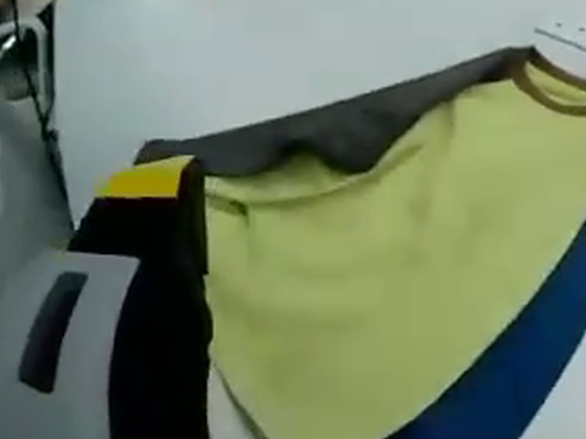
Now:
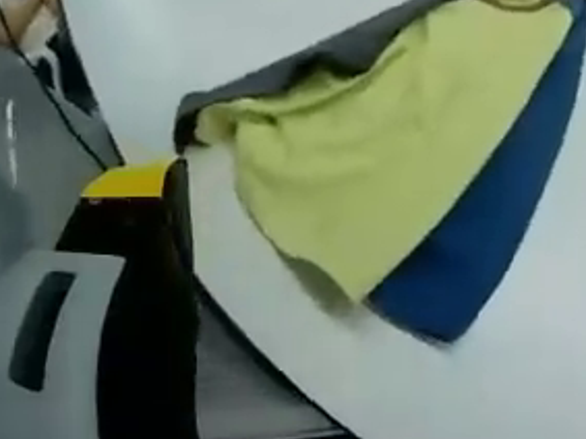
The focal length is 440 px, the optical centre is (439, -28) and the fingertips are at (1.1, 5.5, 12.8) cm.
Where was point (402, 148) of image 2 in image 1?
[398, 290]
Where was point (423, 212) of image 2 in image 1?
[412, 391]
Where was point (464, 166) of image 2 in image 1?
[474, 333]
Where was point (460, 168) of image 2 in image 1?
[468, 336]
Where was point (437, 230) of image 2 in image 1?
[425, 415]
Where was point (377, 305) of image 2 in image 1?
out of view
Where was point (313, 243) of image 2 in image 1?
[265, 398]
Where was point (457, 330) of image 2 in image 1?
out of view
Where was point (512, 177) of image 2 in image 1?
[532, 355]
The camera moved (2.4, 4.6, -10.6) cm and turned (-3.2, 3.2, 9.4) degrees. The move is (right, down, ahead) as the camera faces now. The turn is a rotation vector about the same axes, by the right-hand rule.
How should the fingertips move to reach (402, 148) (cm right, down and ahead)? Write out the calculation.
Same point in image 1: (398, 290)
Lens distortion: too large to triangulate
Estimated depth ≈ 33.8 cm
Right of the camera ≈ -3.0 cm
Down from the camera ≈ 14.4 cm
From the fingertips = (right, down, depth) - fingertips = (-3.0, 14.4, 33.8) - (1.1, 5.5, 12.8) = (-4.1, 8.9, 21.0) cm
Would the fingertips close on that exact spot? no
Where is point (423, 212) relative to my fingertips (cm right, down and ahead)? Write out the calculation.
Same point in image 1: (412, 391)
Lens distortion: too large to triangulate
Estimated depth ≈ 27.3 cm
Right of the camera ≈ -1.1 cm
Down from the camera ≈ 16.7 cm
From the fingertips = (right, down, depth) - fingertips = (-1.1, 16.7, 27.3) - (1.1, 5.5, 12.8) = (-2.2, 11.2, 14.5) cm
Would the fingertips close on that exact spot? no
